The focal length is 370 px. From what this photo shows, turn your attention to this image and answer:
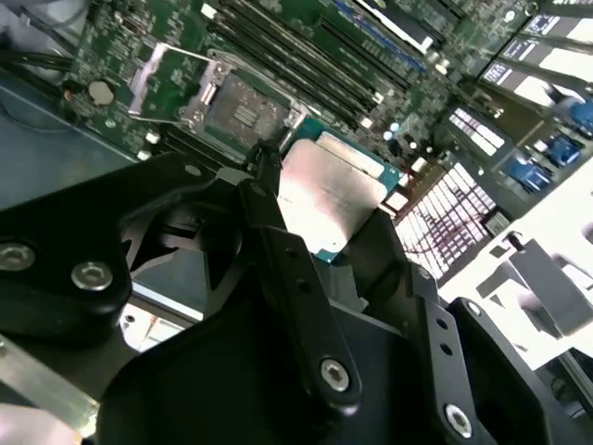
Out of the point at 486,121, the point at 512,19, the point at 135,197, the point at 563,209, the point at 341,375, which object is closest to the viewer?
the point at 341,375

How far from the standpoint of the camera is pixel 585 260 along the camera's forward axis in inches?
16.12

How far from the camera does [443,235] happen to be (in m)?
0.266

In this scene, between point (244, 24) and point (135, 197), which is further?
point (244, 24)

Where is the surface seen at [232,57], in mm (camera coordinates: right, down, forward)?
(-52, -132, 298)

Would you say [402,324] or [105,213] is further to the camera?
[402,324]

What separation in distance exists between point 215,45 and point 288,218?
0.206m

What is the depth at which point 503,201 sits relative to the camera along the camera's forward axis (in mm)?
229

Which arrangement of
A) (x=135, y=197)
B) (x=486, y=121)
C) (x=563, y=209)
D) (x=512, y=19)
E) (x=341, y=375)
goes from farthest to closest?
(x=512, y=19), (x=486, y=121), (x=563, y=209), (x=135, y=197), (x=341, y=375)

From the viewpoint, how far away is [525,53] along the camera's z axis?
0.956 ft

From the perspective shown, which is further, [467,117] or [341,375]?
[467,117]

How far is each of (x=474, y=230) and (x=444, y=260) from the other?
0.029m

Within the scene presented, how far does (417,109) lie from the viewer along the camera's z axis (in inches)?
12.51

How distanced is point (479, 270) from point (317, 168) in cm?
13.3

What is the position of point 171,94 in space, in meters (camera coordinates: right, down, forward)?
(-0.107, -0.108, 0.316)

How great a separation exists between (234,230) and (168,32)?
0.823 feet

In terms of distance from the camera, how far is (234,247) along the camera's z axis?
0.112 metres

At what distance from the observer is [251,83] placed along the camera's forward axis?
308 millimetres

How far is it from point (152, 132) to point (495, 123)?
27.0cm

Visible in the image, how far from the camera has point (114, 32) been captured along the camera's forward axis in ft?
0.958

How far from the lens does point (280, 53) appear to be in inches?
11.57

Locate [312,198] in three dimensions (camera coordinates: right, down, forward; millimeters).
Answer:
(7, -9, 152)

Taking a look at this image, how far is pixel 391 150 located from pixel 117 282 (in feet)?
0.998
